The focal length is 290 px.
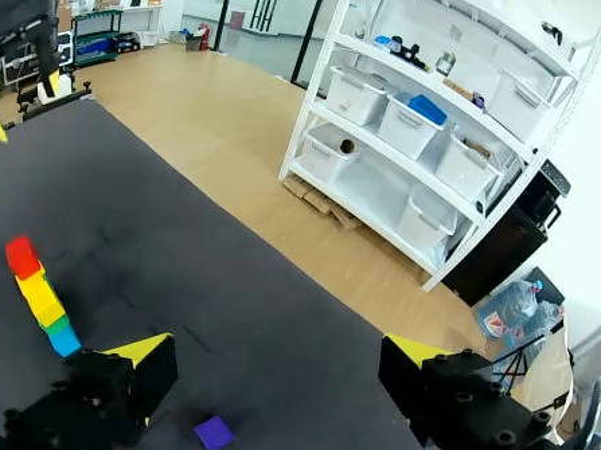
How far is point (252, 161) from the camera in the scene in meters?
1.820

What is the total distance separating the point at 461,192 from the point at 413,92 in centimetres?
66.7

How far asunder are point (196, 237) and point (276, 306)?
15.8 centimetres

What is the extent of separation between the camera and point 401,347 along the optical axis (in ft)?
0.304

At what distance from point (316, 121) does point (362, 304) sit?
3.517 feet

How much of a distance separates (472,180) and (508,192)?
18.9 centimetres

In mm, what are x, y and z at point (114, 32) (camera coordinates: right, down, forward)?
(-1970, -2145, 2057)

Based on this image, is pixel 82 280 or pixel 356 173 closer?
pixel 82 280

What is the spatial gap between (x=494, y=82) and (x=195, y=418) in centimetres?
179.7

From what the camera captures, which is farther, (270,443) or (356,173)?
(356,173)

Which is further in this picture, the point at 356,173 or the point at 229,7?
the point at 229,7

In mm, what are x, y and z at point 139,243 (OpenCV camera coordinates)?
(-233, 25, 364)

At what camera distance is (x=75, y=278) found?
289 mm

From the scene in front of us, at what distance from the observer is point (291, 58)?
3003 millimetres

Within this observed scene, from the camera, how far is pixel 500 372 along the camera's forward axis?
1.090 m

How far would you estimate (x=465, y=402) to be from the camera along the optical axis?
5.3 cm

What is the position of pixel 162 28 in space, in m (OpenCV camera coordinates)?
(-1.865, -2.768, 2.895)

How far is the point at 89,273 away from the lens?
0.303 m

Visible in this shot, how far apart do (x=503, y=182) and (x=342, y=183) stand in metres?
0.976

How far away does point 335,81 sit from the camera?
1.276 metres

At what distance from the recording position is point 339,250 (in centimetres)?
151.0

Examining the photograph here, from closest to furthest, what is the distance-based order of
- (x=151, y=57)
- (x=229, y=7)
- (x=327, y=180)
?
1. (x=327, y=180)
2. (x=151, y=57)
3. (x=229, y=7)

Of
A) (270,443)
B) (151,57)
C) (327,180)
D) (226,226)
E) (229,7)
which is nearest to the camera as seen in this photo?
(270,443)
